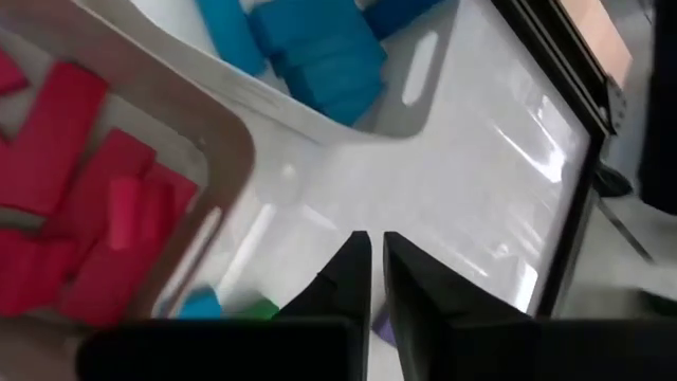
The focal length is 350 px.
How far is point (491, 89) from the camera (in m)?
0.363
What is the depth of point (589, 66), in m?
0.453
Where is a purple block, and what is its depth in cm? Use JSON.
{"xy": [382, 326], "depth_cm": 28.4}
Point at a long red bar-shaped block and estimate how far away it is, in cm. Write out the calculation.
Position in the image: (123, 158)
Edge pixels: (69, 236), (136, 140)
Apparent span = √((136 - 69)² + (236 - 140)²) = 117 px
Real span ≈ 5.9 cm
Depth = focal length × real span / apparent span = 350 × 5.9 / 117 = 17.6 cm
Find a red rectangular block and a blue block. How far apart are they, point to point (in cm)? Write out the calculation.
Red rectangular block: pixel (38, 162), depth ≈ 16.2 cm
Blue block: pixel (224, 16), depth ≈ 22.3 cm
Difference across the image ≈ 12.0 cm
Depth difference = 22.3 - 16.2 = 6.1 cm
Distance = √(difference across the image² + depth difference²) = √(12.0² + 6.1²) = 13.5 cm
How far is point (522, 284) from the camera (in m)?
0.374
